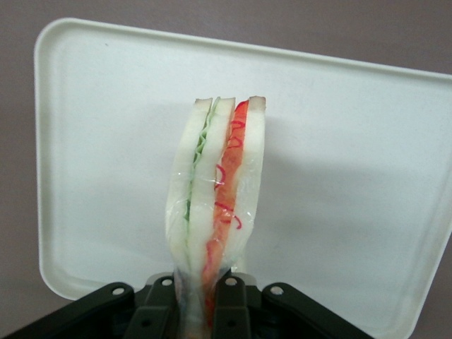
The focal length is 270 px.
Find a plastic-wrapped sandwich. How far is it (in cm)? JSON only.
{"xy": [217, 167], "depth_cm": 14.0}
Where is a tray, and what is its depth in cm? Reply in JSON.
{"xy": [352, 229], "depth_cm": 25.7}
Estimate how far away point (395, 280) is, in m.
0.27
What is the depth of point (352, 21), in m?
0.22
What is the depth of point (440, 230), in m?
0.25
